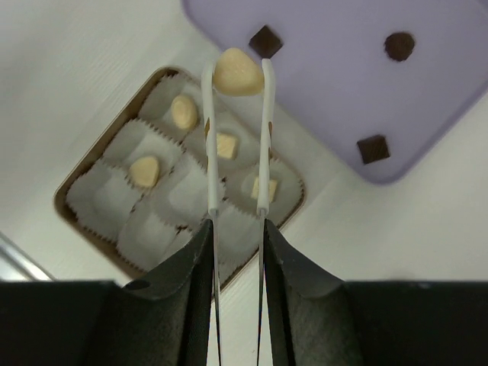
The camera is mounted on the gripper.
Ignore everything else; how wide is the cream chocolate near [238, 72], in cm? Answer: About 2.8 cm
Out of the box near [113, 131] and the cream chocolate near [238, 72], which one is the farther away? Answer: The box
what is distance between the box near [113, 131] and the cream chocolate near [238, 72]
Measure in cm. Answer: About 17.3 cm
